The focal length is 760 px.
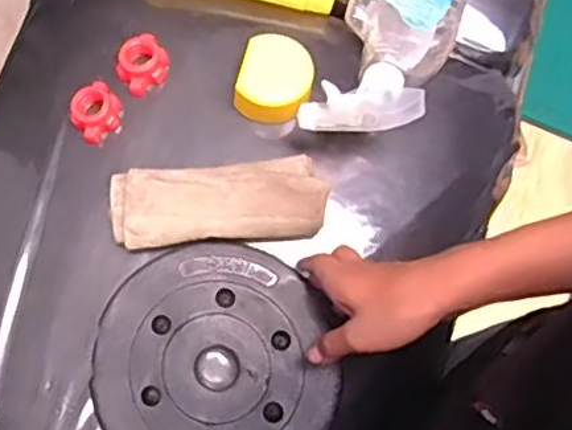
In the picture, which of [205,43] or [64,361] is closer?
[64,361]

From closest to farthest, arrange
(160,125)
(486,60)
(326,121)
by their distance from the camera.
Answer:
(326,121) < (160,125) < (486,60)

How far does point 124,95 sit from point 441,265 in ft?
1.020

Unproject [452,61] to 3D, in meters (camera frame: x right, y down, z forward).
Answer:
(0.147, -0.137, 0.693)

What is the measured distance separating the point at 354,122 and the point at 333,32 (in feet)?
0.525

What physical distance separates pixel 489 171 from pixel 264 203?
213 mm

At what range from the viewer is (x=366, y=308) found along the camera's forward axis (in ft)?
1.553

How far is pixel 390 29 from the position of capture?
0.692 meters

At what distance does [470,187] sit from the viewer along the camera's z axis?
2.113 ft

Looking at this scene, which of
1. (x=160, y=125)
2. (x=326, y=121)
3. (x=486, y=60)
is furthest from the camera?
(x=486, y=60)

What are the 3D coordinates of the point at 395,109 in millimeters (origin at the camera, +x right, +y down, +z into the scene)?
(78, -76, 555)

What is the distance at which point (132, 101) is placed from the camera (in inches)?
24.79

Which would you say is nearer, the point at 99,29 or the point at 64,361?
the point at 64,361

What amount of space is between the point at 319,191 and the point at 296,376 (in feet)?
0.446

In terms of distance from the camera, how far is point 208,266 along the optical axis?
56.3 cm

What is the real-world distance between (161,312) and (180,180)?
100mm

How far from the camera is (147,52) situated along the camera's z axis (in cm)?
62.5

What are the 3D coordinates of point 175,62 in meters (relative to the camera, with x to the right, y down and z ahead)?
(-0.097, -0.132, 0.649)

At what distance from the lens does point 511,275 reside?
44.0 centimetres

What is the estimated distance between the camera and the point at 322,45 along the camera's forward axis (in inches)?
26.59

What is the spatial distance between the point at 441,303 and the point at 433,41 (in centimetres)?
32.0

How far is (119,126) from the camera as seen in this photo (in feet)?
2.038

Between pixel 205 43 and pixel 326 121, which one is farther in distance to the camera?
pixel 205 43
